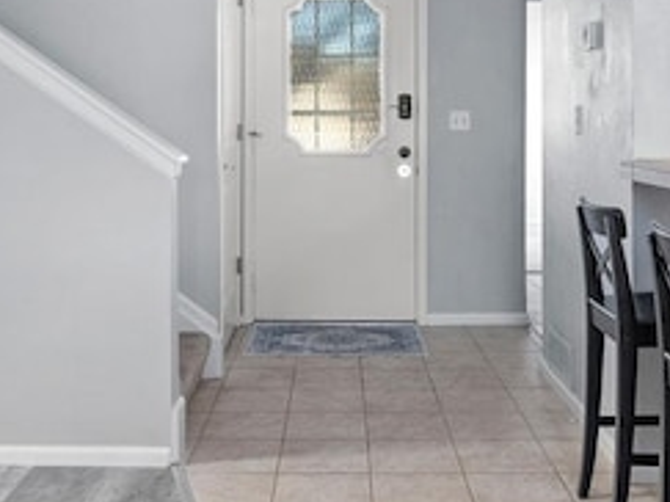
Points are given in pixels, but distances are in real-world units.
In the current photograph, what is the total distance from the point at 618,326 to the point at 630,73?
0.91 m

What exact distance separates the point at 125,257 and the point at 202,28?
64.0 inches

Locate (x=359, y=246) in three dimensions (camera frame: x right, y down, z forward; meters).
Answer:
(0.13, -0.02, 6.45)

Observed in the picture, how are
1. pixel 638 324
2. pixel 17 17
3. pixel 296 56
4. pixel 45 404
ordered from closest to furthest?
pixel 638 324 → pixel 45 404 → pixel 17 17 → pixel 296 56

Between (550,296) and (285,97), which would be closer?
(550,296)

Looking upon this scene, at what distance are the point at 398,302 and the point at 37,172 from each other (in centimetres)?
309

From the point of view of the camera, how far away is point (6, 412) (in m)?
3.75

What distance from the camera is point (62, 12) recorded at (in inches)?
197

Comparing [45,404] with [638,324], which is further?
[45,404]

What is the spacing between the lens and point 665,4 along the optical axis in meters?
3.58

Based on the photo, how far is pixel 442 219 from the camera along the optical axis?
21.1 ft

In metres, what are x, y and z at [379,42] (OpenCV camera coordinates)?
(0.24, -1.12, 6.36)

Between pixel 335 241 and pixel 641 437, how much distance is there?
293cm

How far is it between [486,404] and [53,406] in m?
1.71

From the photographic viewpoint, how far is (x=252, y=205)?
21.0ft

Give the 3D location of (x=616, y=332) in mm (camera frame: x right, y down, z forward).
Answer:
(748, 216, 3173)

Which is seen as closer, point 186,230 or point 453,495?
point 453,495

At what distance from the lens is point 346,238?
6.44 m

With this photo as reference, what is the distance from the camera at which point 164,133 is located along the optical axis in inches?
197

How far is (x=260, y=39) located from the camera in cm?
633

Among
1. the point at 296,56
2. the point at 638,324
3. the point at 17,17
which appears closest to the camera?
the point at 638,324

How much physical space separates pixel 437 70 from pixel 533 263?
3.06 meters

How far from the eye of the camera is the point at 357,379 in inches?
199
